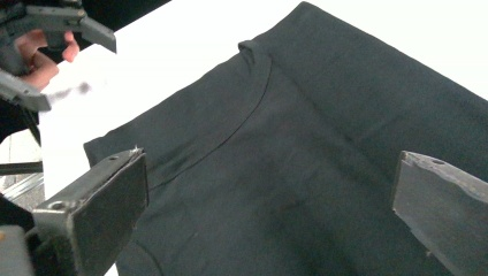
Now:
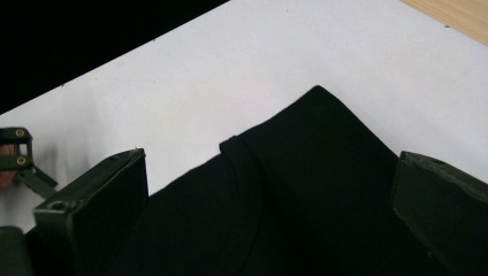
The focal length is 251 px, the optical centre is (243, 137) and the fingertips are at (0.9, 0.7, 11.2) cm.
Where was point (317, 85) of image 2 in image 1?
[303, 1]
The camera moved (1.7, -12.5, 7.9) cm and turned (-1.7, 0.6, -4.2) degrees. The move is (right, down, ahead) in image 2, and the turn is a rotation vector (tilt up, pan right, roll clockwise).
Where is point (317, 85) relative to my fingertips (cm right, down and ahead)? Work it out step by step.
In image 1: (303, 1)
Lens distortion: small
Corrected for the turn = (303, 1) rotated by (1.7, -0.6, 4.2) degrees = (311, -4)
Shift in y = -4 - 85 = -89 px
Pixels from centre = -4 - 137 = -141 px
Depth = (focal length * move down - pixels from centre * move ahead) / shift = (251 * (-12.5) - (-141) * 7.9) / (-89) = (-3137.5 - (-1113.9)) / (-89) = -2023.6 / (-89) = 22.7 cm
Right of the camera = (x - centre x) * depth / focal length = (317 - 243) * 22.7 / 251 = 6.7 cm
Down from the camera = (y - centre y) * depth / focal length = (85 - 137) * 22.7 / 251 = -4.7 cm
Offset = (right, down, depth) - fingertips = (6.7, -4.7, 22.7) - (0.9, 0.7, 11.2) = (5.8, -5.4, 11.5) cm
Would closing now pinch that exact spot? no
